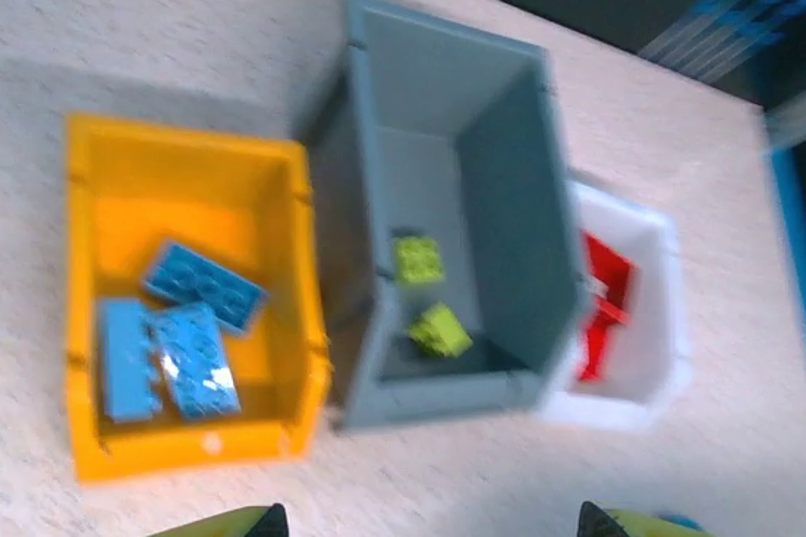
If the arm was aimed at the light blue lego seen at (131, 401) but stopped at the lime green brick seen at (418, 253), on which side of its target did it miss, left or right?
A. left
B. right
B. right
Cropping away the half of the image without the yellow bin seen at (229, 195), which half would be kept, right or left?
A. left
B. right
A. left
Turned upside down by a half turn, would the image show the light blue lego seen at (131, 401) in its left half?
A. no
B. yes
A. no
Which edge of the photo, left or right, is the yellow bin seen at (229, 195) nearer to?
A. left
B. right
A. left
